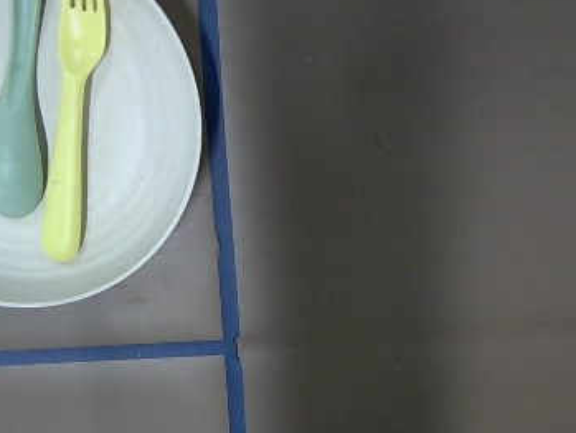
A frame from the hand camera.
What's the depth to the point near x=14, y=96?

405 mm

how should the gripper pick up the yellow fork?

grip it gently by the handle

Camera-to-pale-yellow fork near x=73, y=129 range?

409 mm

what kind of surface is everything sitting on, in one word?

table

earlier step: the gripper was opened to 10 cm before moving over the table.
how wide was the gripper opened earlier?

it was opened to 10 cm.

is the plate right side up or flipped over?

right side up

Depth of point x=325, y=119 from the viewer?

420 mm

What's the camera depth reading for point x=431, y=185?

434 mm

